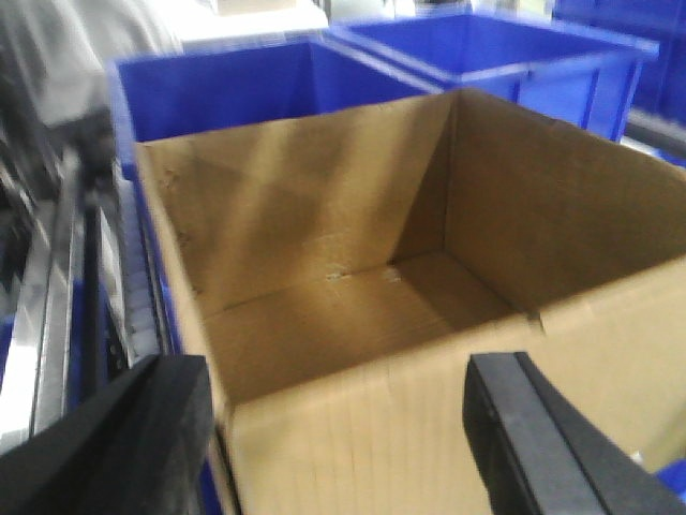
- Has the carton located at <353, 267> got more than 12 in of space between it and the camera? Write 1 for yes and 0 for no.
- 1
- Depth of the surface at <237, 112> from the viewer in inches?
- 36.7 in
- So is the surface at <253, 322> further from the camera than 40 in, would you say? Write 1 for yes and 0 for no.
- 0
